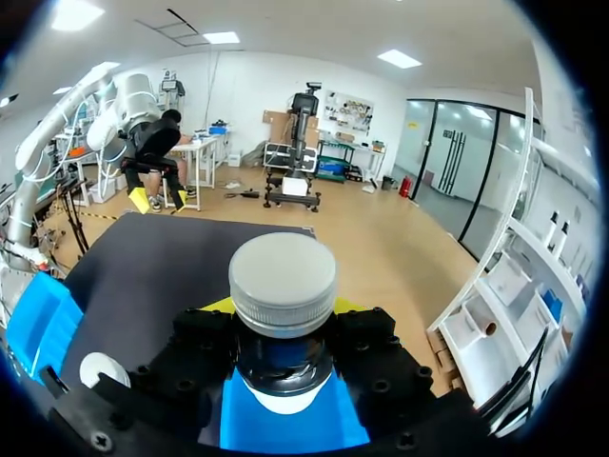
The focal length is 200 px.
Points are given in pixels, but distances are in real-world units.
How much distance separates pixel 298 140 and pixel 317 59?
2537 millimetres

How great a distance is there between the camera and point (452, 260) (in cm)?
194.7

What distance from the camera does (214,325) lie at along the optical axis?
0.071 meters

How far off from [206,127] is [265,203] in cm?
251.4

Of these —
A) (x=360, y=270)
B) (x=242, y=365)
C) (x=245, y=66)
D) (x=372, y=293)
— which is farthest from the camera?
(x=245, y=66)

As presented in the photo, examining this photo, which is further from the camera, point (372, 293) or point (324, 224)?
point (324, 224)

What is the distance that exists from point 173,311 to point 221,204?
219.6 centimetres

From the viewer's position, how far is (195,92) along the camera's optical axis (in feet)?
10.378

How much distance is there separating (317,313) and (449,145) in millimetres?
3963

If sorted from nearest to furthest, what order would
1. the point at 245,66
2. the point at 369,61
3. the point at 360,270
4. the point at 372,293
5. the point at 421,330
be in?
the point at 421,330 → the point at 372,293 → the point at 360,270 → the point at 369,61 → the point at 245,66

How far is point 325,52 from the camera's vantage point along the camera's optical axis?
9.058ft

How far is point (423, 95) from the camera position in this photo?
9.645 ft

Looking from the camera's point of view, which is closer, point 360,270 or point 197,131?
point 360,270

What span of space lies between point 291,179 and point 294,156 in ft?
0.931

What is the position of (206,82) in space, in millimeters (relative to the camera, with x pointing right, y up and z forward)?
(-1782, 2873, 3089)

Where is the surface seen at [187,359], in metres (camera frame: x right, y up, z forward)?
(-0.038, -0.049, 0.053)

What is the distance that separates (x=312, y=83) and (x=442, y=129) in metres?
2.639

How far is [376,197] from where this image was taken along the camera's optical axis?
3.361m

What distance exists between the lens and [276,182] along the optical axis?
2.823m

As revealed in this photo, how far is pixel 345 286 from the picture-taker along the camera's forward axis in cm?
151.6

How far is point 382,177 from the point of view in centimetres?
430.4

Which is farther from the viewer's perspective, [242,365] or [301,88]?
[301,88]

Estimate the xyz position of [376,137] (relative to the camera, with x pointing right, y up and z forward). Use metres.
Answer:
(1.864, 1.913, 3.961)
